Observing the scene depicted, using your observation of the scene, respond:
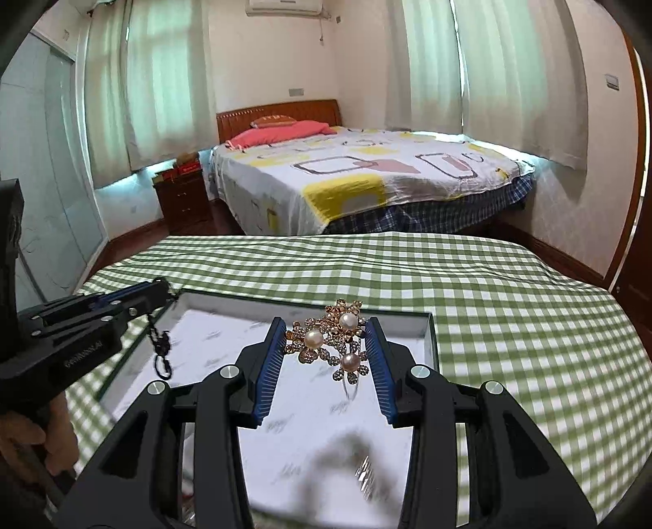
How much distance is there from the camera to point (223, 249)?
1.570 feet

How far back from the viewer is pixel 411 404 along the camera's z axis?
0.064m

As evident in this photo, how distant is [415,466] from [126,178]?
2.592 meters

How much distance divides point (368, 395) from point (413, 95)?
6.572 ft

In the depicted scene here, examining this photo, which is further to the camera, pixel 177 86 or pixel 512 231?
pixel 177 86

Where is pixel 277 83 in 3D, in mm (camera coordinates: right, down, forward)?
(-514, -1881, 2109)

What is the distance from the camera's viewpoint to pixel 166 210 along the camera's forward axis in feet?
5.939

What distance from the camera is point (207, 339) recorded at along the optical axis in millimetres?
276

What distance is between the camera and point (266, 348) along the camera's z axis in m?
0.094

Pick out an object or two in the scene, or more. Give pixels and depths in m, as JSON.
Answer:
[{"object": "gold pearl flower brooch", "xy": [332, 338], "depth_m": 0.122}]

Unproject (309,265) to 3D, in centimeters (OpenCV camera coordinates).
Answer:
(-2.5, 0.6, 38.7)

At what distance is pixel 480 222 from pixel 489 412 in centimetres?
112.3

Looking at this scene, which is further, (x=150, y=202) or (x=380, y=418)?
(x=150, y=202)

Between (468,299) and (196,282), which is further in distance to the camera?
(196,282)

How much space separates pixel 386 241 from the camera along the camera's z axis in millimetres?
468

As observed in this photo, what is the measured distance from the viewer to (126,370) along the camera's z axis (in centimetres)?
20.5

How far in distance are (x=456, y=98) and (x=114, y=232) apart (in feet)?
10.511

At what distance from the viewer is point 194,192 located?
1.877 meters
